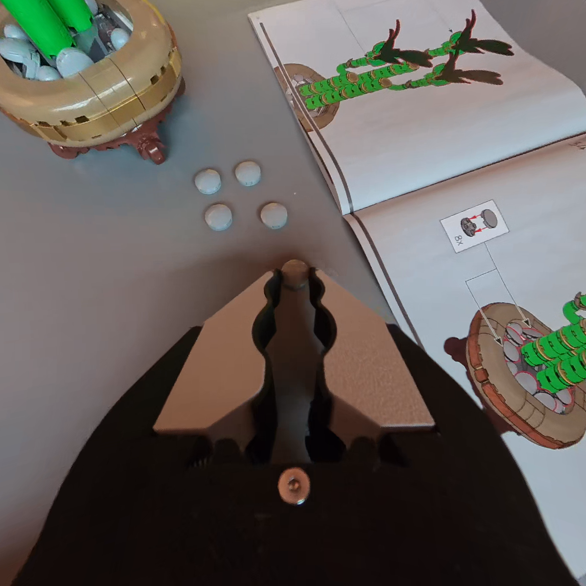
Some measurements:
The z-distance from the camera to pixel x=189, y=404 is 6.9 cm.
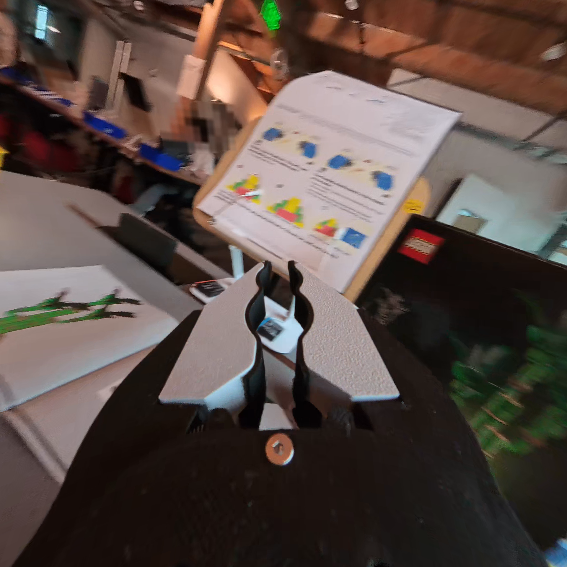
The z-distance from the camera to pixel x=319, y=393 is 7.0 cm.
